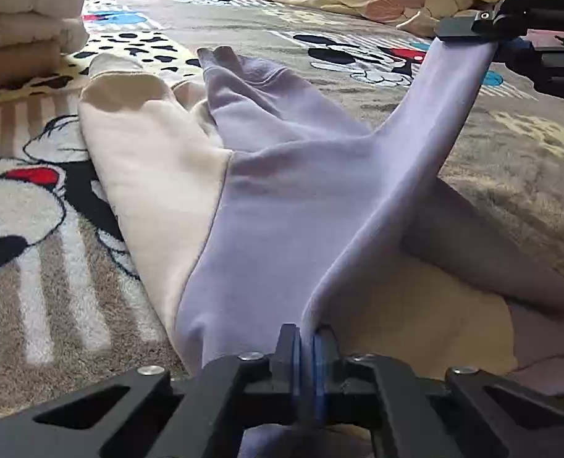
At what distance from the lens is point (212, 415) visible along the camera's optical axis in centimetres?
7.7

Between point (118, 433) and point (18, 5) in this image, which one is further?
point (18, 5)

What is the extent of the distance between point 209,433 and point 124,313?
0.126 metres

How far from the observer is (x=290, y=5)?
3.305 ft

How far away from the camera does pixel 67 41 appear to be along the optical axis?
1.374 feet

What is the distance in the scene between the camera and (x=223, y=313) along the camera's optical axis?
171 millimetres

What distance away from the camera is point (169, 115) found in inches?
12.03

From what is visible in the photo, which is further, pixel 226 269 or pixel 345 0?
pixel 345 0

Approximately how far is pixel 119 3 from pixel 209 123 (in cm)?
74.2

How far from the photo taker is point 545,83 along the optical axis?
0.250 metres

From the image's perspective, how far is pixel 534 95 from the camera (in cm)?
67.9

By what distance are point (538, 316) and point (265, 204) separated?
152 millimetres

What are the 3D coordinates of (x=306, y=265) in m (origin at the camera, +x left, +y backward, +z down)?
(-0.010, -0.189, 0.015)

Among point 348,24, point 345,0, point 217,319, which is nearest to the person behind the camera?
point 217,319

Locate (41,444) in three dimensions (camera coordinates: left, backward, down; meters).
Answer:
(0.039, -0.062, 0.035)

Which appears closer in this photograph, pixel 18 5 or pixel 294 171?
pixel 294 171

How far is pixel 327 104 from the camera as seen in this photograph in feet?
1.175

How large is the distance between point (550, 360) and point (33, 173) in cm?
31.0

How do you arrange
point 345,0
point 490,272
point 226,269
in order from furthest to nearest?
point 345,0 → point 490,272 → point 226,269

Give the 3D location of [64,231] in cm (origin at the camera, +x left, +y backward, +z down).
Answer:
(11.2, -21.9, 0.1)

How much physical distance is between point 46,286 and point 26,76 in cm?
32.2

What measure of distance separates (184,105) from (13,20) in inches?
8.65

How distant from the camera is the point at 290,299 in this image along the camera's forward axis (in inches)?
6.88
